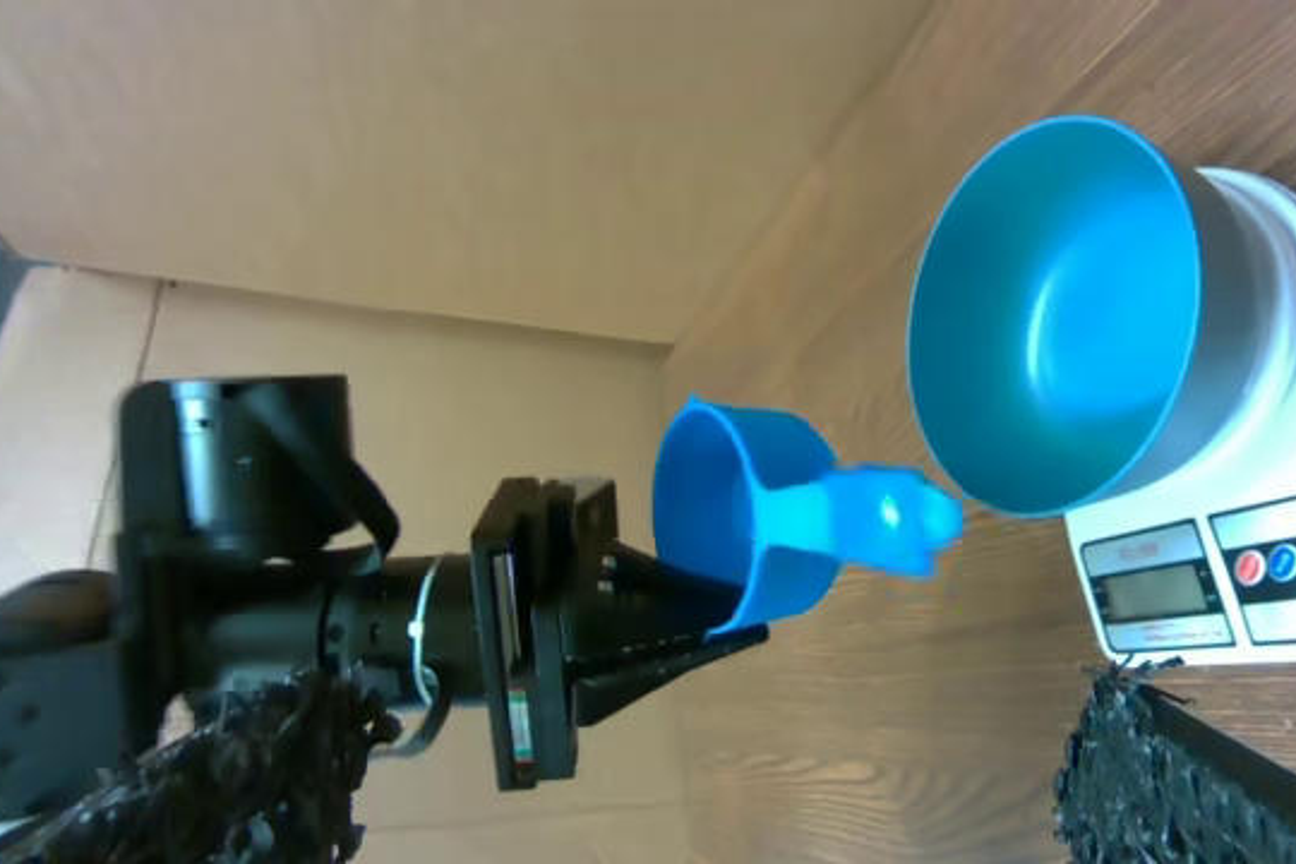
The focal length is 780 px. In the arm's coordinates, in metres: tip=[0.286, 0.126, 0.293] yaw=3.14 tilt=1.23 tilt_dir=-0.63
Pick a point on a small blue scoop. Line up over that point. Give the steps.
Small blue scoop: at (771, 517)
Where the gripper would land: right of the picture
Gap right in the picture ≈ -0.126 m
Gap up in the picture ≈ 0.030 m
Picture right, in the arm's axes = (cos(yaw), sin(yaw)) = (cos(3.14), sin(3.14)) = (-1.000, 0.002)
Picture up, in the arm's axes = (-sin(yaw), cos(yaw)) = (-0.002, -1.000)
Move = gap right × picture right + gap up × picture up = -0.126 × (-1.000, 0.002) + 0.030 × (-0.002, -1.000) = (0.126, -0.030) m
Target = tip + move = (0.286, 0.126) + (0.126, -0.030) = (0.412, 0.096) m
Distance to move = √(0.126² + (-0.030)²) = 0.130 m
Already lined up (within 0.02 m)? 0.130 ≥ 0.02, so no
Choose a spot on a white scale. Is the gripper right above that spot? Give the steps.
White scale: at (1268, 560)
Where the gripper would land: right of the picture
Gap right in the picture ≈ -0.114 m
Gap up in the picture ≈ 0.017 m
Picture right, in the arm's axes = (cos(yaw), sin(yaw)) = (cos(3.14), sin(3.14)) = (-1.000, 0.002)
Picture up, in the arm's axes = (-sin(yaw), cos(yaw)) = (-0.002, -1.000)
Move = gap right × picture right + gap up × picture up = -0.114 × (-1.000, 0.002) + 0.017 × (-0.002, -1.000) = (0.114, -0.017) m
Target = tip + move = (0.286, 0.126) + (0.114, -0.017) = (0.400, 0.109) m
Distance to move = √(0.114² + (-0.017)²) = 0.115 m
Lined up (within 0.02 m)? 0.115 ≥ 0.02, so no
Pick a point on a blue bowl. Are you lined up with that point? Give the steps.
Blue bowl: at (1086, 315)
Where the gripper would land: right of the picture
Gap right in the picture ≈ -0.177 m
Gap up in the picture ≈ 0.135 m
Picture right, in the arm's axes = (cos(yaw), sin(yaw)) = (cos(3.14), sin(3.14)) = (-1.000, 0.002)
Picture up, in the arm's axes = (-sin(yaw), cos(yaw)) = (-0.002, -1.000)
Move = gap right × picture right + gap up × picture up = -0.177 × (-1.000, 0.002) + 0.135 × (-0.002, -1.000) = (0.177, -0.135) m
Target = tip + move = (0.286, 0.126) + (0.177, -0.135) = (0.463, -0.009) m
Distance to move = √(0.177² + (-0.135)²) = 0.223 m
Lined up (within 0.02 m)? 0.223 ≥ 0.02, so no
